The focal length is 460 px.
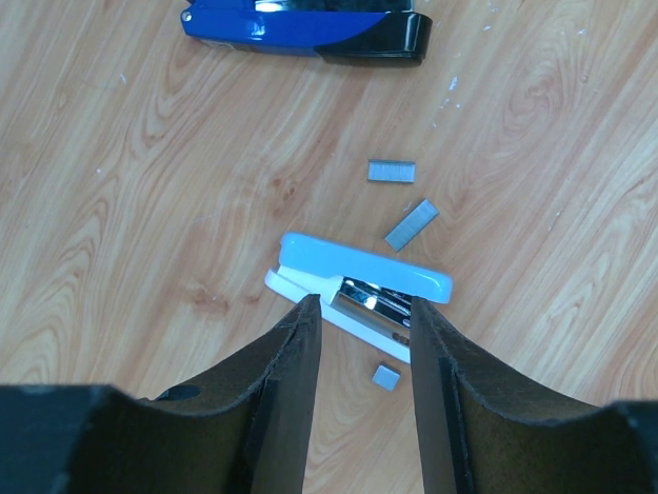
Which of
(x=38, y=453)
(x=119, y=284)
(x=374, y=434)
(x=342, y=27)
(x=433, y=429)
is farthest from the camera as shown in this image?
(x=119, y=284)

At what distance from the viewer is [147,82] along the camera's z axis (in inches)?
12.42

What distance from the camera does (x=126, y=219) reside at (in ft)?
1.058

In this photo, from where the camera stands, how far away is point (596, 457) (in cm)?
3.5

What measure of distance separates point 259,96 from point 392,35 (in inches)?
3.73

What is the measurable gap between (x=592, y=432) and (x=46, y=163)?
37.7 cm

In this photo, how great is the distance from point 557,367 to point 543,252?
0.070 meters

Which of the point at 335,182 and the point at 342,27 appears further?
the point at 335,182

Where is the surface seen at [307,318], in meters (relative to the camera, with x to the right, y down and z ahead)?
(-0.005, 0.019, 0.120)

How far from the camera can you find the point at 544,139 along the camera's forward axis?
10.27 inches

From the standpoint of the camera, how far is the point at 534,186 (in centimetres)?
26.3

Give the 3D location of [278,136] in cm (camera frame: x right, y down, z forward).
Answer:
(-3.2, -7.1, 29.7)

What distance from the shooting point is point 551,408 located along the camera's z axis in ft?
0.206

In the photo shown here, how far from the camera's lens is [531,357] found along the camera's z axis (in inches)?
10.49

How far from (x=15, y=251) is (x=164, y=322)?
4.90 inches

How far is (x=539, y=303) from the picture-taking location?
26.4cm

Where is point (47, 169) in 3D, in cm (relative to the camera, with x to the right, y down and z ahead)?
(-19.6, -5.4, 33.5)

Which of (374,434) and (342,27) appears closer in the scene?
(342,27)

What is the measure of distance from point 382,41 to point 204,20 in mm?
108

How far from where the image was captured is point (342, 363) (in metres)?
0.292

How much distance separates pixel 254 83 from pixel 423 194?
0.131m

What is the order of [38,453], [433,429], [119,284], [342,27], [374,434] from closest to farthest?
[38,453] → [433,429] → [342,27] → [374,434] → [119,284]
